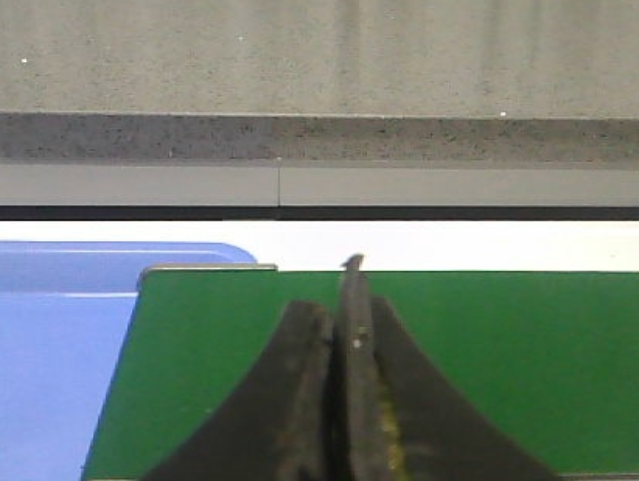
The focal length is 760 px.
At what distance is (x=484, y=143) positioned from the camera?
23.26 inches

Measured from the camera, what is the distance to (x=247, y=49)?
2.326ft

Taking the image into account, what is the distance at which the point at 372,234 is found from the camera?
613 millimetres

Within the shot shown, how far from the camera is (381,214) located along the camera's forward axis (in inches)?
25.03

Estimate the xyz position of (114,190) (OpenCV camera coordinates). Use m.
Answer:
(-0.166, -0.041, 0.622)

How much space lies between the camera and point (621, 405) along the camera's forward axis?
14.20 inches

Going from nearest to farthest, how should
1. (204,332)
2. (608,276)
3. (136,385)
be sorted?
(136,385) < (204,332) < (608,276)

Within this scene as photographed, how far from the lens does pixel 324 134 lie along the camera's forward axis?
588mm

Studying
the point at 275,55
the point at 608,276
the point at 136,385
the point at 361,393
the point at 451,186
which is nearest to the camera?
the point at 361,393

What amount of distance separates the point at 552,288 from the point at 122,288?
0.29m

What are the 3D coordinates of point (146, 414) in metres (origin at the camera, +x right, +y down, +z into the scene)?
(-0.077, 0.078, 0.354)

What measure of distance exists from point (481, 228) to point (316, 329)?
1.748 feet

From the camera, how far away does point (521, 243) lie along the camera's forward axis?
60.3 centimetres

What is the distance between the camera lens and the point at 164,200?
62.8 cm

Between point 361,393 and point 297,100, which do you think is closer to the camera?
point 361,393

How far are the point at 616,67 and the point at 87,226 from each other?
480 millimetres

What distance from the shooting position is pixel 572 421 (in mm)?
353

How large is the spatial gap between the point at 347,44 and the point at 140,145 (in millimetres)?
245

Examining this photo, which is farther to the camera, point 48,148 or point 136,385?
point 48,148

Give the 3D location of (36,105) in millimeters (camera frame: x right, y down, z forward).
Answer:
(-216, -103, 582)

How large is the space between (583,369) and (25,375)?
0.32 meters

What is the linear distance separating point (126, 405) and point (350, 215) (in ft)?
1.04
